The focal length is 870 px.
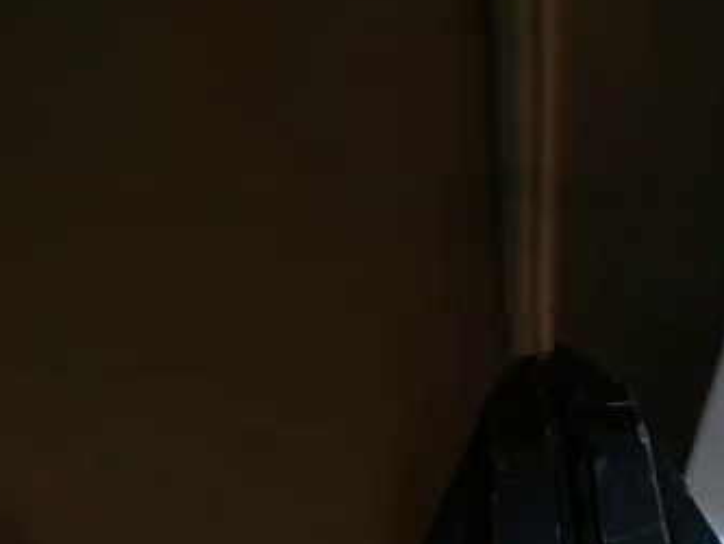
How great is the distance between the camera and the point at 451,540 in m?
0.080

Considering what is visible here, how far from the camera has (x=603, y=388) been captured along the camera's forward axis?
0.091 m

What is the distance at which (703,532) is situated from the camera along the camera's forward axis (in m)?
0.074

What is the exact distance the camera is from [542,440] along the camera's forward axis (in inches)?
3.34
